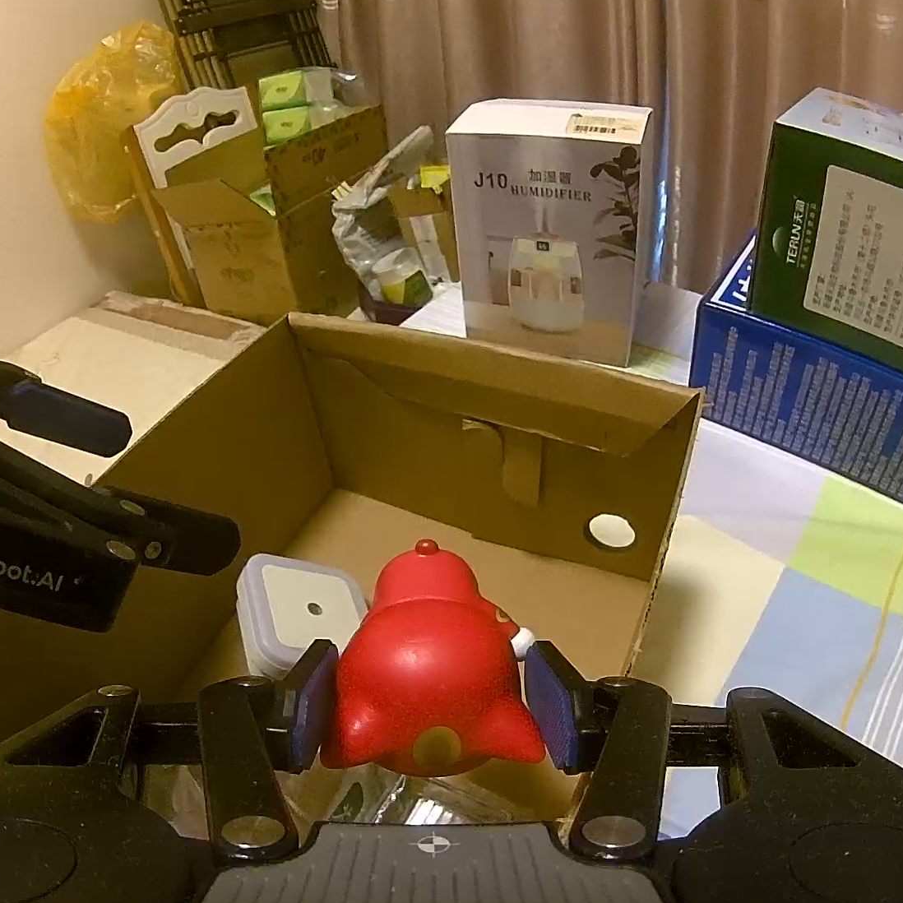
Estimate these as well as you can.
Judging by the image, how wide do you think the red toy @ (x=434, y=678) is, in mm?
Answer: 37 millimeters.
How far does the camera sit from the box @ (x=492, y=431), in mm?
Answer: 288 millimeters.
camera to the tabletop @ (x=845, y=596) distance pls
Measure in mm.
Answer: 292 millimeters.
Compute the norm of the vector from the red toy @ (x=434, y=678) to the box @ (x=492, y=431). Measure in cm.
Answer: 18.7 centimeters.
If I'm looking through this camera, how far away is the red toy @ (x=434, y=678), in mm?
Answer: 117 millimeters.
